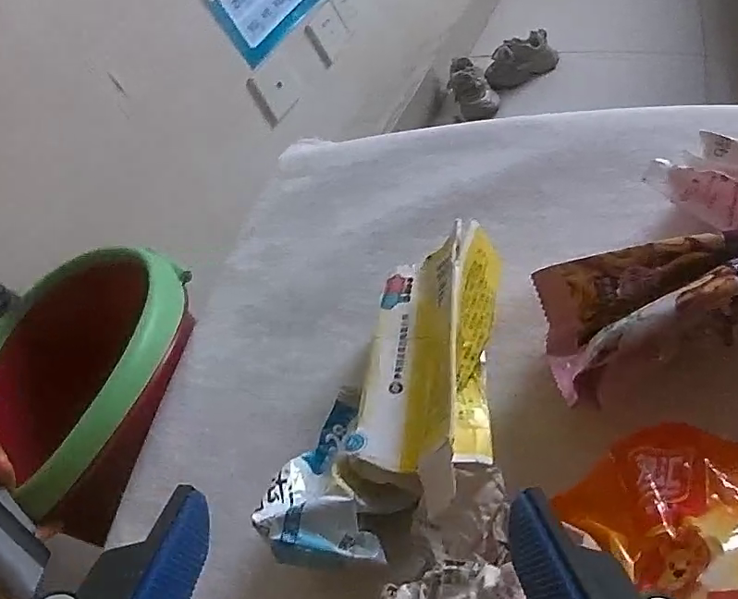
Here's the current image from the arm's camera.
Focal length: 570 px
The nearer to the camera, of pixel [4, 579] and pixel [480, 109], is pixel [4, 579].
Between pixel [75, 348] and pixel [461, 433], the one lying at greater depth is pixel [75, 348].
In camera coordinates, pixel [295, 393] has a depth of 306 mm.
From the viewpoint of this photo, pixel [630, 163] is 308 mm away.
